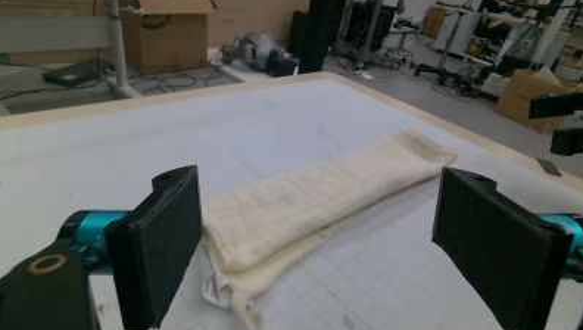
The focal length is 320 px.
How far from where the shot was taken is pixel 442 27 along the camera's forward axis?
3.57 metres

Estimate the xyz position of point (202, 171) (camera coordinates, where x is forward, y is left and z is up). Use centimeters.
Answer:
(30.2, 8.5, -0.6)

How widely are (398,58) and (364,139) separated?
11.352 ft

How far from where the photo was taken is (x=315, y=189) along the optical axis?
27.7 cm

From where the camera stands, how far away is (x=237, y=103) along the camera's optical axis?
0.45m

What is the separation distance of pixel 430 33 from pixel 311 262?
4265mm

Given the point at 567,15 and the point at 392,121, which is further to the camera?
the point at 567,15

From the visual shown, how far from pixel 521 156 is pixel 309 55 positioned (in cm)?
111.6

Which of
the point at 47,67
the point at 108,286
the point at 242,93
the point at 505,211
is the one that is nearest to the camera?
the point at 505,211

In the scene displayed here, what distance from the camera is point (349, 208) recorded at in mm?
262

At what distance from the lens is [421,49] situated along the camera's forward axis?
12.380ft

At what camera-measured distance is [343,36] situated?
11.809 ft

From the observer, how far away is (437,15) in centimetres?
367.8

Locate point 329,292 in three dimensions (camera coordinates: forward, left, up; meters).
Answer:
(0.213, -0.025, -0.085)

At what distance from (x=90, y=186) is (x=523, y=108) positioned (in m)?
3.17

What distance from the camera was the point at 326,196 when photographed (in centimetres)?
26.7

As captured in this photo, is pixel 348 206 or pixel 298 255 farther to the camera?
pixel 348 206

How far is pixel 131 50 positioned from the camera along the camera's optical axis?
213.2cm

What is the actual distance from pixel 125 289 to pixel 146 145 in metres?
0.29

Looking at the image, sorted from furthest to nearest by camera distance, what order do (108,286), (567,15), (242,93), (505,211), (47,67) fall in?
(567,15)
(47,67)
(242,93)
(108,286)
(505,211)

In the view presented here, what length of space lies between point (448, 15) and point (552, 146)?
3.83 m

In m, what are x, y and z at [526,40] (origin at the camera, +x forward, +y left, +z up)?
(3.146, -2.295, 1.217)
